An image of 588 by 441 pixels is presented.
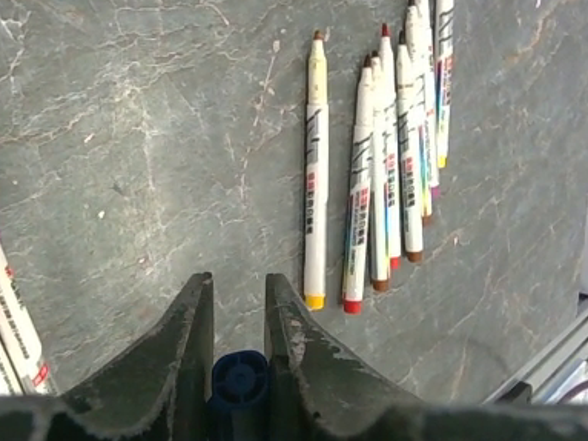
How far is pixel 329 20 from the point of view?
0.286m

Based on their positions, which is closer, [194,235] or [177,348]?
[177,348]

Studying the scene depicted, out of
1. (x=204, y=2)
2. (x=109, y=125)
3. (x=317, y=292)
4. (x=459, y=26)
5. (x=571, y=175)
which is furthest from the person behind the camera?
(x=571, y=175)

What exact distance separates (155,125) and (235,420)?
13.5cm

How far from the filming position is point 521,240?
0.523m

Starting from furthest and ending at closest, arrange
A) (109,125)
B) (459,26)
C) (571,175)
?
(571,175) → (459,26) → (109,125)

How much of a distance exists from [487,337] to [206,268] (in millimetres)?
323

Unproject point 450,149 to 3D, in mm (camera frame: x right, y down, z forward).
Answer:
(102, -46, 400)

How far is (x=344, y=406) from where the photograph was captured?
0.073 metres

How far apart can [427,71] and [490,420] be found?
0.332 metres

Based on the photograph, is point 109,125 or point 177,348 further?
point 109,125

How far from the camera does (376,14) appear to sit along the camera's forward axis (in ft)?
1.031

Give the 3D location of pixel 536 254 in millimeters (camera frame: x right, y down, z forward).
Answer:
(217, 30, 556)

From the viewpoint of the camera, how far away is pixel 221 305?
26.0cm

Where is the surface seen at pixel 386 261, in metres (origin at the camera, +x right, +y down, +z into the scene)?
(0.051, 0.023, 0.340)

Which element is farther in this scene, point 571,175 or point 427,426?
point 571,175

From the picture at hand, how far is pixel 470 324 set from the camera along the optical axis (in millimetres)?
467

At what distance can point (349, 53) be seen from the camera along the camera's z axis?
0.990ft

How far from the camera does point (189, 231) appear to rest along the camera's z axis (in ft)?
0.788

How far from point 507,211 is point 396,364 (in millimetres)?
176

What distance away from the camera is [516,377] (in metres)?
0.567

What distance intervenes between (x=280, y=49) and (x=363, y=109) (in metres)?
0.064
